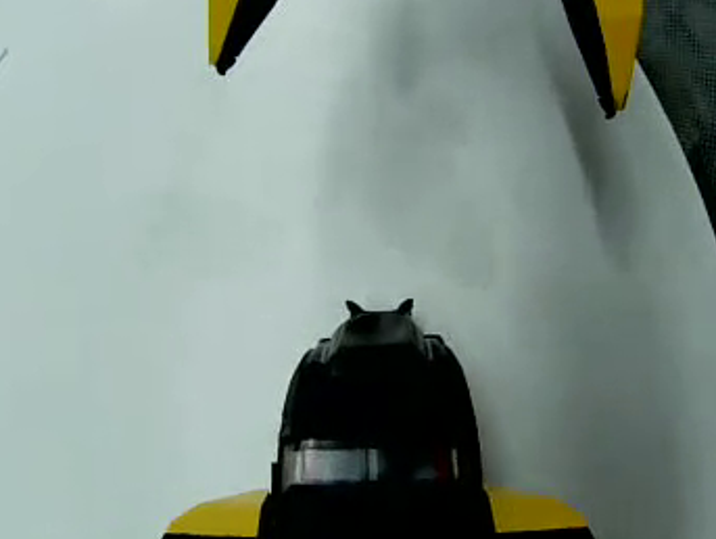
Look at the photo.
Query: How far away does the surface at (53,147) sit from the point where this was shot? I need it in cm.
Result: 24.8
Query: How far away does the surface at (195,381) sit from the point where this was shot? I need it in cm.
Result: 17.7
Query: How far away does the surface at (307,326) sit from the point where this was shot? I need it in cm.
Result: 18.2
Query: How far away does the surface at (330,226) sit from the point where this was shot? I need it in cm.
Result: 20.0
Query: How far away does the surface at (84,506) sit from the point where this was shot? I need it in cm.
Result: 15.6
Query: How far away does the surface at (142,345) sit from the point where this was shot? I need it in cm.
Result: 18.5
